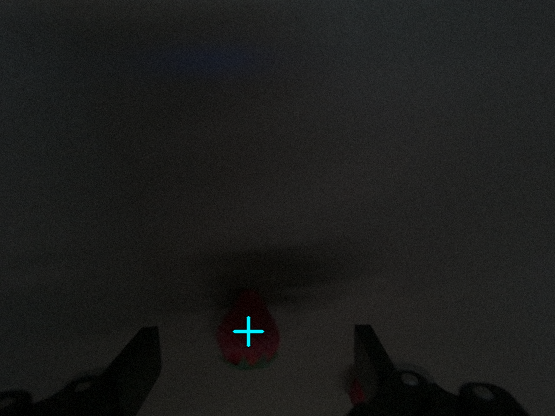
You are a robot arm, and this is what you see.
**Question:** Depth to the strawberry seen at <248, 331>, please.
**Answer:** Roughly 6.3 inches from the viewpoint.

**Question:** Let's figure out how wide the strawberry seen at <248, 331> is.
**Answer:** About 1.3 inches across.

